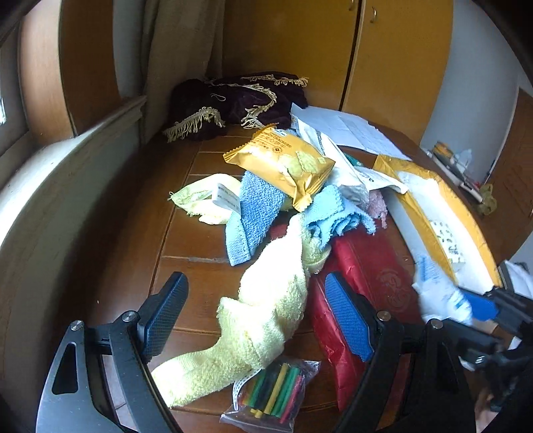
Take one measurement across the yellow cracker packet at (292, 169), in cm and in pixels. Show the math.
Real size ≈ 6.8 cm
Edges: (250, 140), (319, 188)
Size in the image = √((319 - 250)² + (188 - 140)²) = 84 px
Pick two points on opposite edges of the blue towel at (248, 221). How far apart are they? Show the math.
Real size ≈ 3.3 cm
Edges: (232, 214), (267, 231)
Size in the image = √((267 - 232)² + (231 - 214)²) = 39 px
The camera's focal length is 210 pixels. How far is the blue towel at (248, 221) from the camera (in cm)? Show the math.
Distance from the camera = focal length × real size / size in the image = 210 × 3.3 / 39 = 17.8 cm
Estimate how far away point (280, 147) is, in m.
0.16
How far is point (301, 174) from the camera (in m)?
0.15
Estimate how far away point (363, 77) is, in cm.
47.3
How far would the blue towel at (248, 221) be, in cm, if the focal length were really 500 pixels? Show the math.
Distance from the camera = focal length × real size / size in the image = 500 × 3.3 / 39 = 42.3 cm
